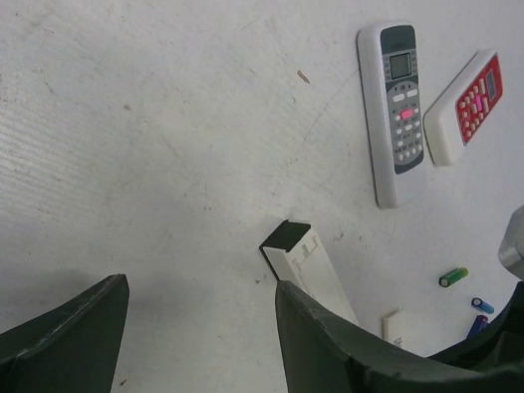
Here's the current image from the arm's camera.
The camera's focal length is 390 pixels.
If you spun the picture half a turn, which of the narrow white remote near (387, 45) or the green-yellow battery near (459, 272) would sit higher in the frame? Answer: the green-yellow battery
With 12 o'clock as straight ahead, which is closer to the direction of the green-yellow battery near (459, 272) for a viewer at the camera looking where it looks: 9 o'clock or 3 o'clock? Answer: 3 o'clock
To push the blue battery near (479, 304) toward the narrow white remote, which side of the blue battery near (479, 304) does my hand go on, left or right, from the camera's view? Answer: right
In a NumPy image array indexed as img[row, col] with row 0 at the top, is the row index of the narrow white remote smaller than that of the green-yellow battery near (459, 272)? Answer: yes
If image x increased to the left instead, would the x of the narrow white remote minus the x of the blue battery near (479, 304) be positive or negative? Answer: positive
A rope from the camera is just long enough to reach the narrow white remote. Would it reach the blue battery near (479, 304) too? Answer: no
